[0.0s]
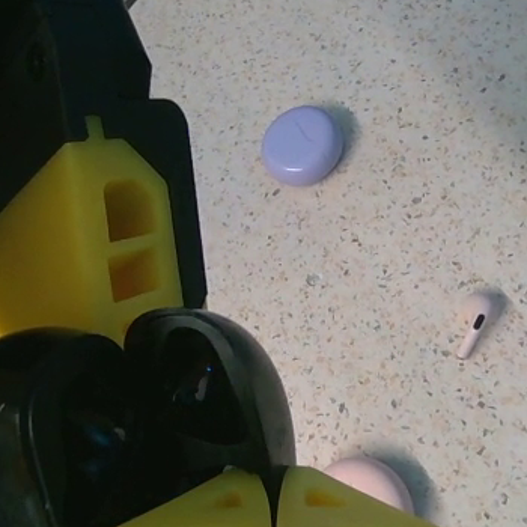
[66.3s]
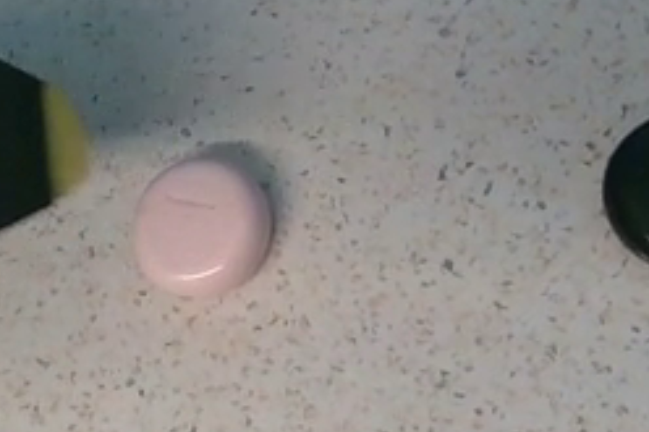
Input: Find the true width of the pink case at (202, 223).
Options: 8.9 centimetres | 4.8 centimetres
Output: 4.8 centimetres
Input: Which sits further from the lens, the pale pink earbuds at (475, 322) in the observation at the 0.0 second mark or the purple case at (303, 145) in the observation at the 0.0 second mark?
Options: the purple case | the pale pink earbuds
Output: the purple case
